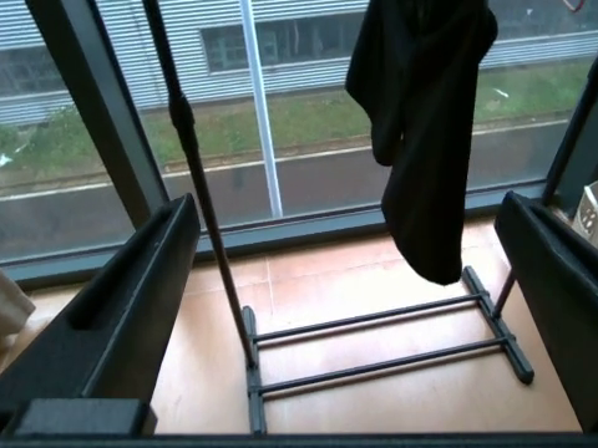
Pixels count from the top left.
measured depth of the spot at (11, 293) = 1332 mm
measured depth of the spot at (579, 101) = 1380 mm
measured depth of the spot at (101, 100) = 968 mm
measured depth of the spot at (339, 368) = 1194 mm
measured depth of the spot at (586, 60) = 1271 mm
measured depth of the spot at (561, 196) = 1562 mm
